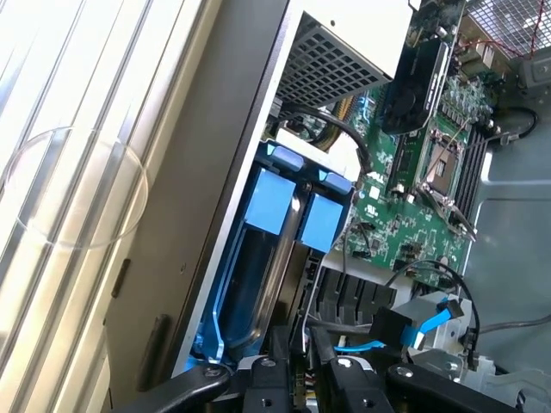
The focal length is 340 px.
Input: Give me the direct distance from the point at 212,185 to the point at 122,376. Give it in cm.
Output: about 10.6 centimetres
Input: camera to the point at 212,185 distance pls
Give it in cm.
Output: about 14.8 centimetres
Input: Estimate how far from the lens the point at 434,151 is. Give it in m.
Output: about 0.423 metres
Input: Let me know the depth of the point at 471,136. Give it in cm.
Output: about 46.2 centimetres
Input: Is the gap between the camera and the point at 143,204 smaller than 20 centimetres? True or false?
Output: false
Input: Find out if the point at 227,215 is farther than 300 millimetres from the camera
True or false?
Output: false
